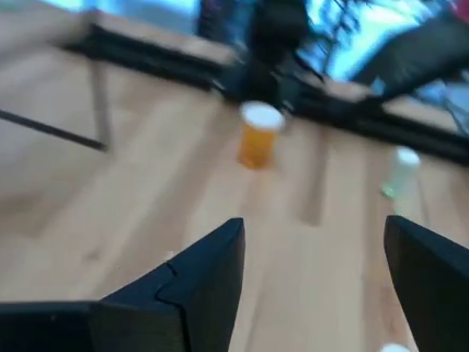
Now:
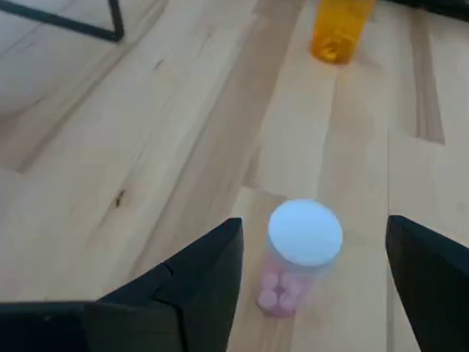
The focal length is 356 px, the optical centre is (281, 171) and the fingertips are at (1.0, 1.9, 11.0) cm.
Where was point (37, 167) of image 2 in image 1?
[43, 235]
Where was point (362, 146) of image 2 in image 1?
[260, 227]
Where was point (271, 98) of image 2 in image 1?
[202, 192]
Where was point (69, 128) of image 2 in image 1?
[65, 209]
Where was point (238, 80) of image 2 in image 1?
[181, 180]
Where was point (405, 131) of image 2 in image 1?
[295, 217]
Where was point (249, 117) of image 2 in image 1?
[184, 205]
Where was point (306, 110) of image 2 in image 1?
[225, 202]
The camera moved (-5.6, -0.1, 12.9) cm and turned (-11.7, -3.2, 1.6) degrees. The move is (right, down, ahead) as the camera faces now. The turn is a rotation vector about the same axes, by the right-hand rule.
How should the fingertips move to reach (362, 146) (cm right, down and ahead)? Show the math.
Match in image 1: (260, 227)
Lens distortion: small
Corrected for the turn = (260, 227) rotated by (11.7, 3.2, -1.6) degrees = (281, 154)
Disparity in x = 281 - 362 = -81 px
Pixels from centre = 281 - 281 = 0 px
Depth = (focal length * move right - pixels from centre * move ahead) / disparity = (356 * (-5.6) - 0 * 12.9) / (-81) = (-1993.6 - 0) / (-81) = -1993.6 / (-81) = 24.6 cm
Right of the camera = (x - centre x) * depth / focal length = (362 - 281) * 24.6 / 356 = 5.6 cm
Down from the camera = (y - centre y) * depth / focal length = (146 - 171) * 24.6 / 356 = -1.7 cm
Offset = (right, down, depth) - fingertips = (5.6, -1.7, 24.6) - (1.0, 1.9, 11.0) = (4.6, -3.6, 13.6) cm
Between the fingers? no
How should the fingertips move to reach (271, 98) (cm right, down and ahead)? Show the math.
Match in image 1: (202, 192)
Lens distortion: small
Corrected for the turn = (202, 192) rotated by (11.7, 3.2, -1.6) degrees = (222, 121)
Disparity in x = 222 - 271 = -49 px
Pixels from centre = 222 - 281 = -59 px
Depth = (focal length * move right - pixels from centre * move ahead) / disparity = (356 * (-5.6) - (-59) * 12.9) / (-49) = (-1993.6 - (-761.1)) / (-49) = -1232.5 / (-49) = 25.2 cm
Right of the camera = (x - centre x) * depth / focal length = (271 - 281) * 25.2 / 356 = -0.7 cm
Down from the camera = (y - centre y) * depth / focal length = (98 - 171) * 25.2 / 356 = -5.2 cm
Offset = (right, down, depth) - fingertips = (-0.7, -5.2, 25.2) - (1.0, 1.9, 11.0) = (-1.7, -7.1, 14.2) cm
Between the fingers? no
